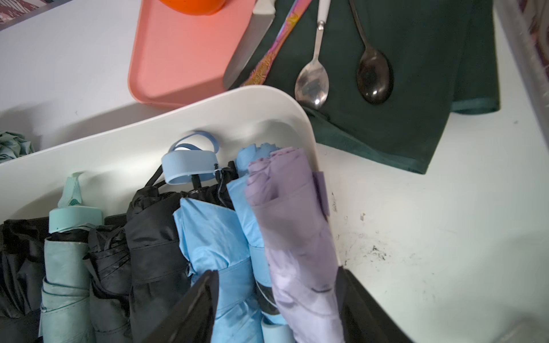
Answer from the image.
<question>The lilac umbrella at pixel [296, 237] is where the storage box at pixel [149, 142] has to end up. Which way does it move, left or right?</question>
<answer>right</answer>
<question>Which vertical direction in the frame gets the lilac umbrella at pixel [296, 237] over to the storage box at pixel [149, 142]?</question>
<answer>up</answer>
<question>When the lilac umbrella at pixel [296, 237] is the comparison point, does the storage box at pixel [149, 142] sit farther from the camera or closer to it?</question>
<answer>farther</answer>
